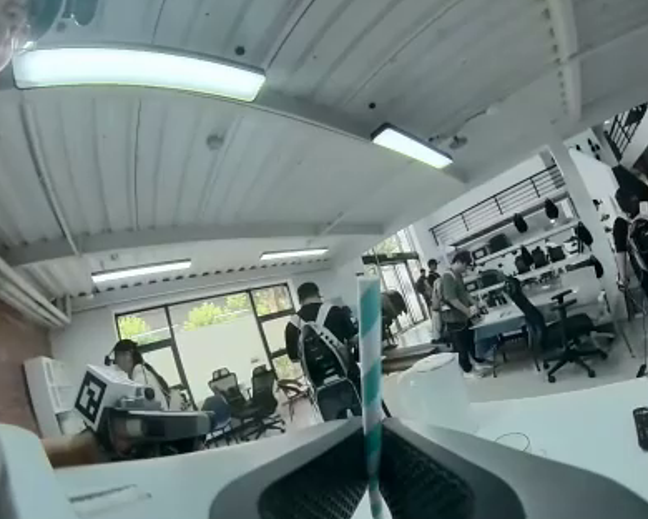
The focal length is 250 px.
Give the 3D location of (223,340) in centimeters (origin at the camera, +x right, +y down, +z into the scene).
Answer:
(-202.9, 152.9, 481.4)

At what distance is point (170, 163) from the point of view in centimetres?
200.4

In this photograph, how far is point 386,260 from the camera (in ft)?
18.239

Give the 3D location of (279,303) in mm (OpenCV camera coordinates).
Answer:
(-959, 927, 5425)

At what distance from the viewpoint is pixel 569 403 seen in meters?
0.417

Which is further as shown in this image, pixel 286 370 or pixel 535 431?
pixel 286 370

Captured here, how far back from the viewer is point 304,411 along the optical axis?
13.012 feet

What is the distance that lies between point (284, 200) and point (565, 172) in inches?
144.48

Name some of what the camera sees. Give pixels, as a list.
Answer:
- thin teal-and-white striped paper straw (369, 363)

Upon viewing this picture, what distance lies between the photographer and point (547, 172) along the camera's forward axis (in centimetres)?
607.0

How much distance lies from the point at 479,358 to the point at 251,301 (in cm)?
442.8

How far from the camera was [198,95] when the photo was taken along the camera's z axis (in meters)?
1.304

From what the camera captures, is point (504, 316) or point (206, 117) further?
point (504, 316)

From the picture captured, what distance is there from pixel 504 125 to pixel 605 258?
208.5cm

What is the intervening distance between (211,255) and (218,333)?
162.7 centimetres

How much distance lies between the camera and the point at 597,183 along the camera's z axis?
3168mm

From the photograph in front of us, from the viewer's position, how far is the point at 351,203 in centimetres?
382.6

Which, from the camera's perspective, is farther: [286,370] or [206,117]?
[286,370]
